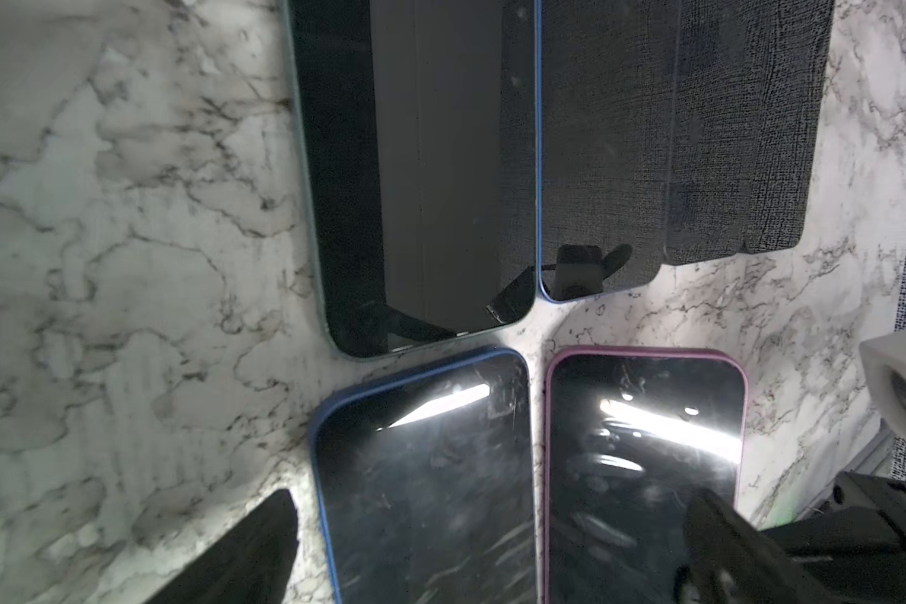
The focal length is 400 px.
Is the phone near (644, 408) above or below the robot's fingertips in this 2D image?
above
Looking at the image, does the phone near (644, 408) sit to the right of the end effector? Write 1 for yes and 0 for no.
1
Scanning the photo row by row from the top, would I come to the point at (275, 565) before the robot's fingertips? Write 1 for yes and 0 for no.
0
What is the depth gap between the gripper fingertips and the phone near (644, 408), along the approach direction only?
2.3 inches
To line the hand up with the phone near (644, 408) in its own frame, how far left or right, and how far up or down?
2.5 inches right, 0.9 inches down
